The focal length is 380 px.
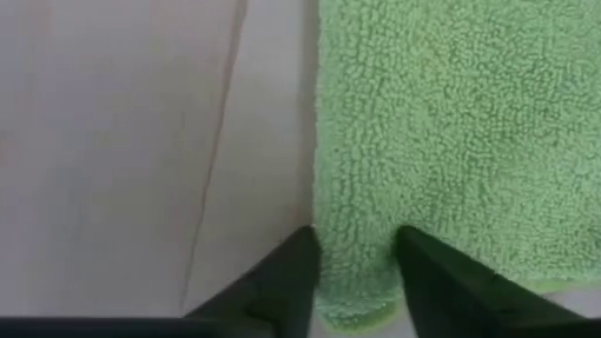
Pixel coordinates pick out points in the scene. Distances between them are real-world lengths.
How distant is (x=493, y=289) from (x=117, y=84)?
0.094 metres

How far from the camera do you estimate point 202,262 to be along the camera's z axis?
0.341ft

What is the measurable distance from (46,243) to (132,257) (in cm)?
2.0

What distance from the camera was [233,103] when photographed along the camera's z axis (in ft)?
0.332

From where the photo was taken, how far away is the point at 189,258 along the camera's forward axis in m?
0.103

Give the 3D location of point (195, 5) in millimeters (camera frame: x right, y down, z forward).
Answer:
(-26, -41, 97)

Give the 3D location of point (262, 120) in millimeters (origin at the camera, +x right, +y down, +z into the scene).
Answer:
(-10, -13, 103)

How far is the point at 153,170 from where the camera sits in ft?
0.325

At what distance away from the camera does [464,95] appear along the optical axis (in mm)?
106

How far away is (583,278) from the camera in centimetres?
11.5

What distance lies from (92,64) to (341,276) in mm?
81

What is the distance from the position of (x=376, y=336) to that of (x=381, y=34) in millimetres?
89

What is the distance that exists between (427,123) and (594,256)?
0.071 m

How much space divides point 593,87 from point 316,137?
86mm

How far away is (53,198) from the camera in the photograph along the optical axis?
0.095 meters

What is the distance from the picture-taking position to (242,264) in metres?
0.106

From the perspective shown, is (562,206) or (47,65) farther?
(562,206)

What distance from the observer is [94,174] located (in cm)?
9.6

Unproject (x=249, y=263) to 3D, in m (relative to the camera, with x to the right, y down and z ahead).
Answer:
(-0.014, 0.026, 0.107)
